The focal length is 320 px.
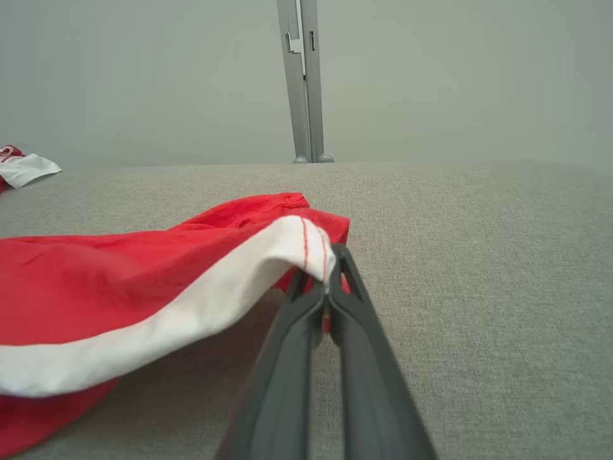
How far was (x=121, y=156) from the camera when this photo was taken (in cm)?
78.7

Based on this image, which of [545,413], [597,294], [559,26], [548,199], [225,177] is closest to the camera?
[545,413]

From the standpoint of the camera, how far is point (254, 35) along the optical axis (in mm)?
627

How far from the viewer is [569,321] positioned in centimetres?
18.8

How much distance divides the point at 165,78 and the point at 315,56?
1.035ft

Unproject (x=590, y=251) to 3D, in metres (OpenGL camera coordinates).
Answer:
(0.228, -0.017, -0.239)

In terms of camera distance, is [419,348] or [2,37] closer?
[419,348]

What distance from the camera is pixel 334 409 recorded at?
15.5 centimetres

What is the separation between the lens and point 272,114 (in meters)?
0.702

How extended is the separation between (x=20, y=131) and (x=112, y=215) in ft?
2.282

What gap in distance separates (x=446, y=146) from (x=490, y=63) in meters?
0.169

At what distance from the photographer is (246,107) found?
699 millimetres

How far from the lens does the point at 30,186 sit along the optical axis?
0.427 meters

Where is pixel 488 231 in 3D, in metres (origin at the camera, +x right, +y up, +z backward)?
(0.157, -0.001, -0.266)

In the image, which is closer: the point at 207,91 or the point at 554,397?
the point at 554,397

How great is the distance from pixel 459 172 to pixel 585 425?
0.917 feet

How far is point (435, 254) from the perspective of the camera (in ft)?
0.803

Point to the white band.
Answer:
(264, 269)
